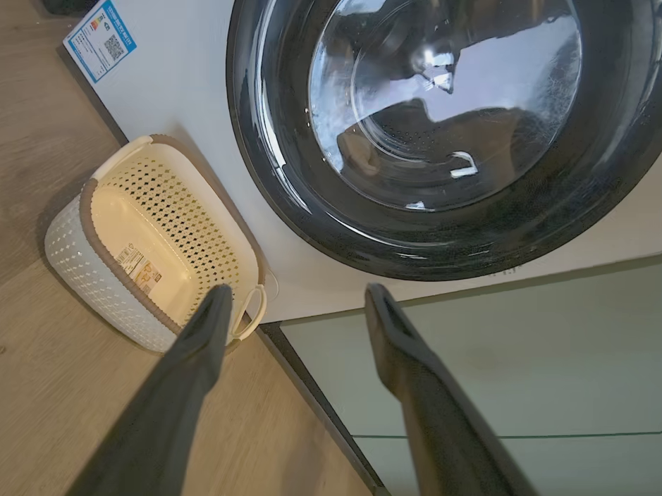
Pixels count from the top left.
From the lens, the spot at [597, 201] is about 41 centimeters away.
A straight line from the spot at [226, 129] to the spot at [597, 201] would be 48 centimeters long.
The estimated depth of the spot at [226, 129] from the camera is 49 centimeters.
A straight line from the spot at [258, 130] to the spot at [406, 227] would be 24 centimeters long.
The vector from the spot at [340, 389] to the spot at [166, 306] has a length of 44 centimeters.
